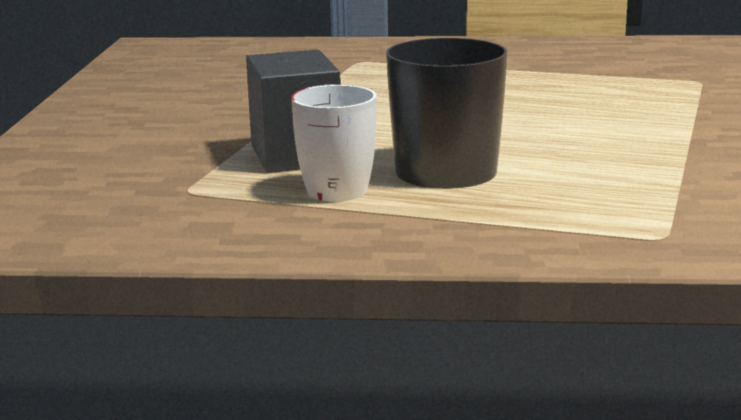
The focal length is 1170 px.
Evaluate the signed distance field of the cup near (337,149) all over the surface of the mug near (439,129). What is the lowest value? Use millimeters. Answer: 17
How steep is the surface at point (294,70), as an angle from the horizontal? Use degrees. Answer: 1
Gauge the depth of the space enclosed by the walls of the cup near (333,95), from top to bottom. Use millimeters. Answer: 65
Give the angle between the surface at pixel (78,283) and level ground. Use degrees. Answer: 90
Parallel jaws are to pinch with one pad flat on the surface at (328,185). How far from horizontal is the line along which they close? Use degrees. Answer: 12
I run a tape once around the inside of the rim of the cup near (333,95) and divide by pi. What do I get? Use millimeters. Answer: 54
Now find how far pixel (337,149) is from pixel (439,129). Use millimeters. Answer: 73
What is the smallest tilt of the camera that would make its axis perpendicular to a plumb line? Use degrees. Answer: 21
